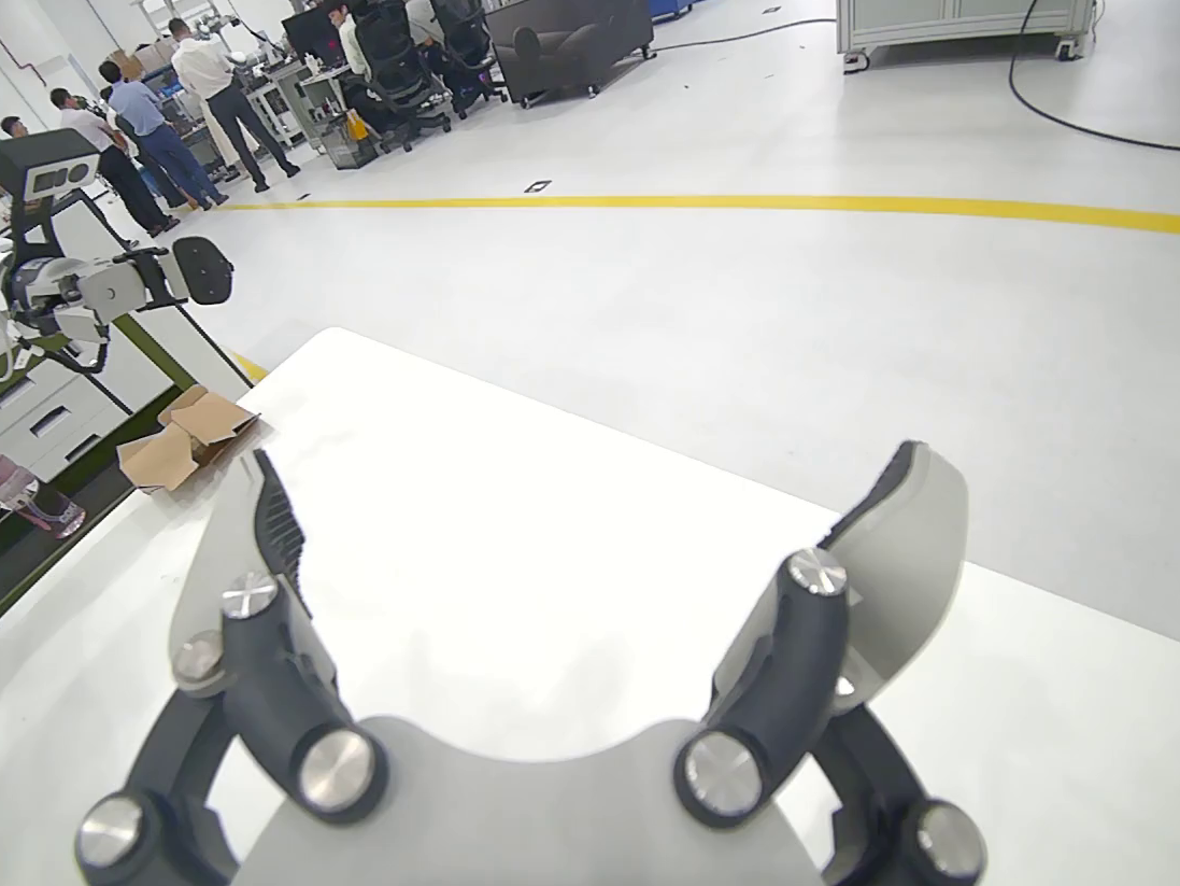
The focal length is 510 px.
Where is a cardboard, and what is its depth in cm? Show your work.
Location: (200, 421)
Opposite edges: (132, 482), (230, 400)
Size in the image = √((230 − 132)² + (482 − 400)²) = 128 px
True size ≈ 13.7 cm
Distance = focal length × true size ÷ size in the image = 510 × 13.7 ÷ 128 = 54.6 cm
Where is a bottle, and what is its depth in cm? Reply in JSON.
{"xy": [18, 492], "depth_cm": 82.2}
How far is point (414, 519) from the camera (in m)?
0.44
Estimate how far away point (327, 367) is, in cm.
66.7
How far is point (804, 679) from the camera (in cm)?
6.3
